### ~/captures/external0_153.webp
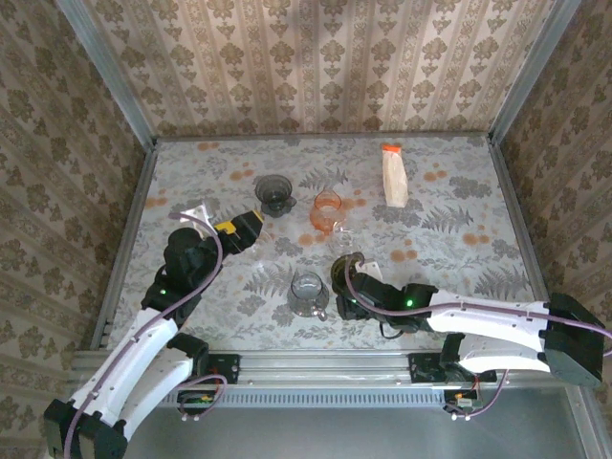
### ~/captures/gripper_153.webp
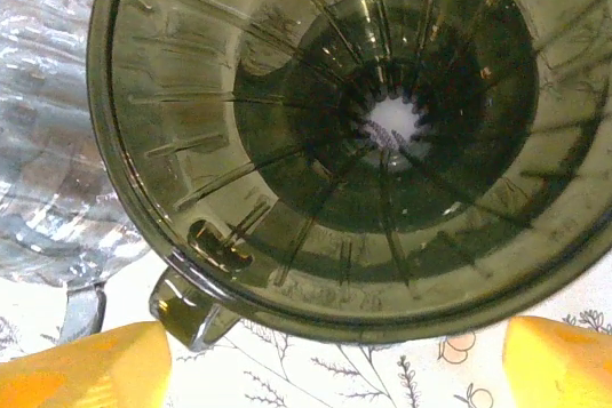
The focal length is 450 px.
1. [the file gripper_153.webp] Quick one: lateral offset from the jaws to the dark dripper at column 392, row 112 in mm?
right 20mm
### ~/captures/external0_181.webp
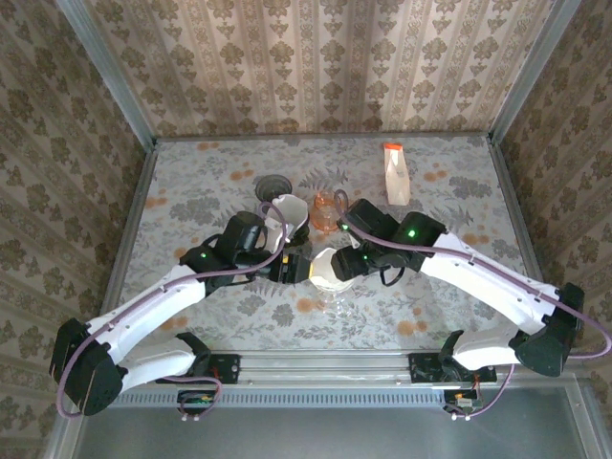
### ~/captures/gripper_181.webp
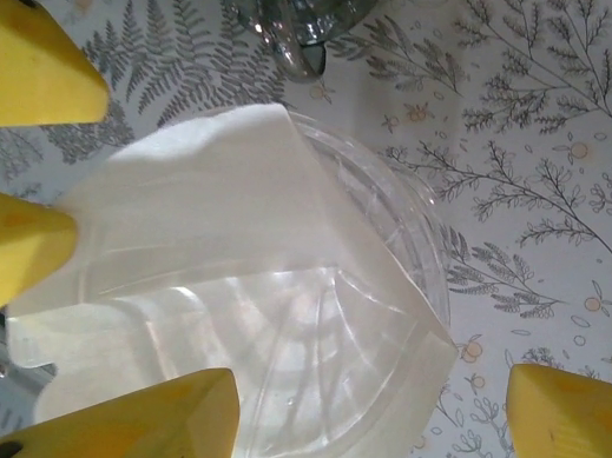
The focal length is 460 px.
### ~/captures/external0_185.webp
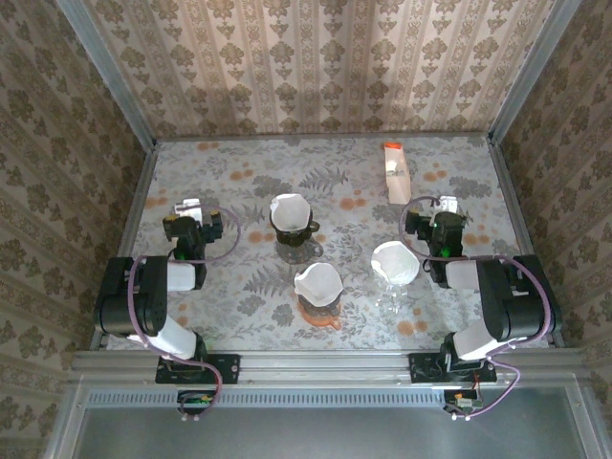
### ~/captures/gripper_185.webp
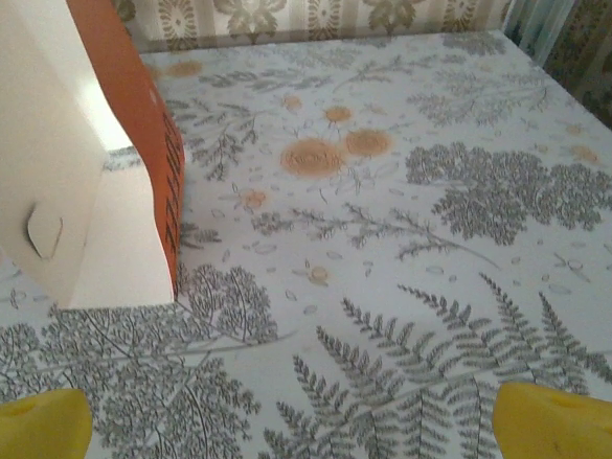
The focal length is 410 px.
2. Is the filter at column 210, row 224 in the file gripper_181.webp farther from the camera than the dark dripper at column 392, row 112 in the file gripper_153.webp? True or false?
false
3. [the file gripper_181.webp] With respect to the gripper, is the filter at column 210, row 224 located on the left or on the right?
left
